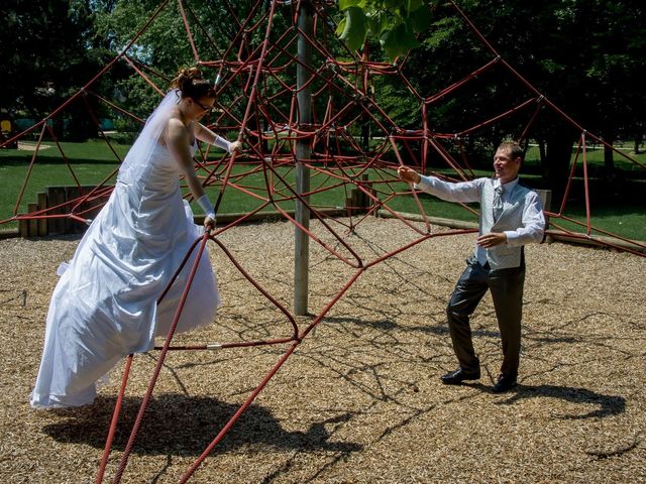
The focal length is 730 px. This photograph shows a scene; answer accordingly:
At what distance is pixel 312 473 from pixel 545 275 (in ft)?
14.5

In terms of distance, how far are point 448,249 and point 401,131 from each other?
2979 millimetres

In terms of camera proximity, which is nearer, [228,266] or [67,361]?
[67,361]

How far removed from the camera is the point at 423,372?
4281mm

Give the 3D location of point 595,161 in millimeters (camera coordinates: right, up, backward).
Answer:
(9533, 2812, -25516)

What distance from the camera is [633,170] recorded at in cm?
2170

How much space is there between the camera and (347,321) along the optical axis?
5.28 m

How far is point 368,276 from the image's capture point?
6641 millimetres

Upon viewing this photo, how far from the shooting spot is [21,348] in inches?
176

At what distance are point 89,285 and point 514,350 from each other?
2.22 metres

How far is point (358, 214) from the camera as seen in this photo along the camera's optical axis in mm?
10195

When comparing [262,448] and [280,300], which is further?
[280,300]

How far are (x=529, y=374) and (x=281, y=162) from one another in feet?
8.07

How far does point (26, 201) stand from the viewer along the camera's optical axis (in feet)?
33.2

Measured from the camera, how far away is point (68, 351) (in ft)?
10.2

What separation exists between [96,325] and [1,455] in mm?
656

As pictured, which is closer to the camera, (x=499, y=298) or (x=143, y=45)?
(x=499, y=298)

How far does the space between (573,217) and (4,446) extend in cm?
949

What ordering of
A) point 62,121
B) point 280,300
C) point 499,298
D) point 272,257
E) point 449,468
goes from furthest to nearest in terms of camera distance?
1. point 62,121
2. point 272,257
3. point 280,300
4. point 499,298
5. point 449,468

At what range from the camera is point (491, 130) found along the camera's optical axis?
13461 millimetres

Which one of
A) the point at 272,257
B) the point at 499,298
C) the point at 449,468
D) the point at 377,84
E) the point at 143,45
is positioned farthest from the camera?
the point at 143,45

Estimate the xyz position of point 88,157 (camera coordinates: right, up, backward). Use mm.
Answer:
(-6960, 2500, -21594)

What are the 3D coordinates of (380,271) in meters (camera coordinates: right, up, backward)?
(0.54, -0.28, -6.83)
